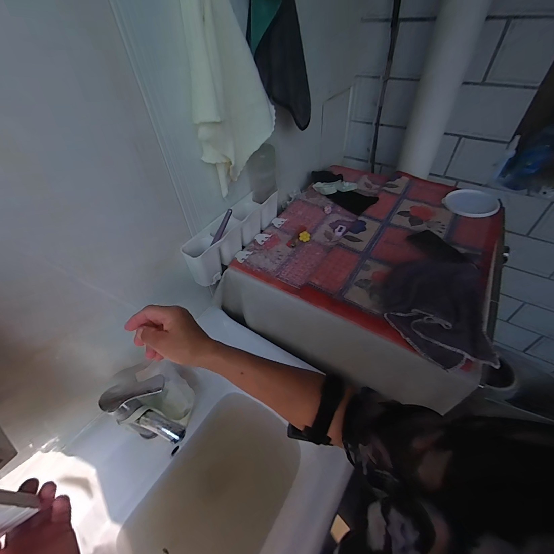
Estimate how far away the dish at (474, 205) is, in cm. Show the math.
Edge pixels: (442, 200), (500, 206)
True span ~ 15.8 cm
Apparent span = sqrt((500 - 442)**2 + (206 - 200)**2) = 58 px
Focal length ~ 270 px
Depth = focal length * true span / apparent span = 270 * 15.8 / 58 = 73.6 cm
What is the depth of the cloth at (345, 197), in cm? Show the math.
Edge pixels: (311, 172), (368, 207)
True span ~ 20.6 cm
Apparent span = sqrt((368 - 311)**2 + (207 - 172)**2) = 67 px
Depth = focal length * true span / apparent span = 270 * 20.6 / 67 = 83.0 cm
